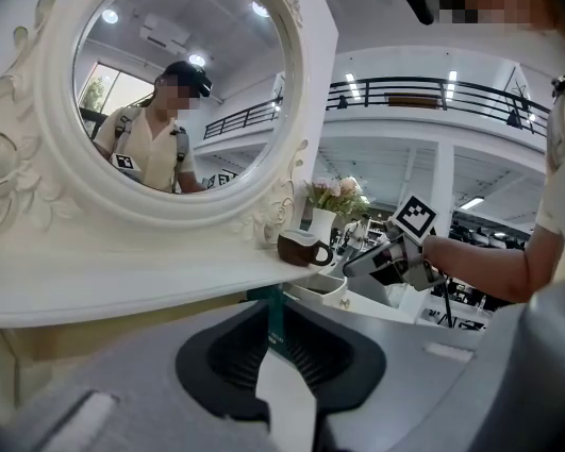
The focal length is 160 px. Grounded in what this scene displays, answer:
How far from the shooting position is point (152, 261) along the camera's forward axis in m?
0.19

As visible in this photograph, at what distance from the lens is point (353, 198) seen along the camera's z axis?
0.50 m

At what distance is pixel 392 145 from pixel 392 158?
0.69 meters

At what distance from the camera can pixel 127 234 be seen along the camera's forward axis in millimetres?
167

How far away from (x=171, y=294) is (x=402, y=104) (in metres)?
3.36

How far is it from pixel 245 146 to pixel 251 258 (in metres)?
4.35

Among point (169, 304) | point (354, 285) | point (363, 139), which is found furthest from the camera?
point (363, 139)

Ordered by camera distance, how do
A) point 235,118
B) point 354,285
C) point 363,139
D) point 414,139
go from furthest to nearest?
point 235,118, point 363,139, point 414,139, point 354,285

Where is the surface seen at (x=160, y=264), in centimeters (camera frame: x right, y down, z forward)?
(-16.9, 5.4, 18.6)

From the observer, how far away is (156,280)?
0.15 meters

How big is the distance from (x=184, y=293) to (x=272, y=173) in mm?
293

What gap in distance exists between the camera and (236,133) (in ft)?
13.72

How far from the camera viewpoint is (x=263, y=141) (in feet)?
11.55

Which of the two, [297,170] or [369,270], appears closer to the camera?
[369,270]

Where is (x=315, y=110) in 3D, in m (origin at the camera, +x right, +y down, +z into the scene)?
(0.119, -0.403, 0.483)

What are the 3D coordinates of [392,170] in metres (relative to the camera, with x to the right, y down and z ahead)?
(2.571, -1.278, 3.267)

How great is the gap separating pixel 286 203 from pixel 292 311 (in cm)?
36.2

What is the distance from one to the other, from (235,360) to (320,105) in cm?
72.0

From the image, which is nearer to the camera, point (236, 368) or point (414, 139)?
point (236, 368)

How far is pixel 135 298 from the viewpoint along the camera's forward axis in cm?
11.3

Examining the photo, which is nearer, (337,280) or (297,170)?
(337,280)

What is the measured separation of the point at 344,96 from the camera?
8.173ft

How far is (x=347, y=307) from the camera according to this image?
334 mm
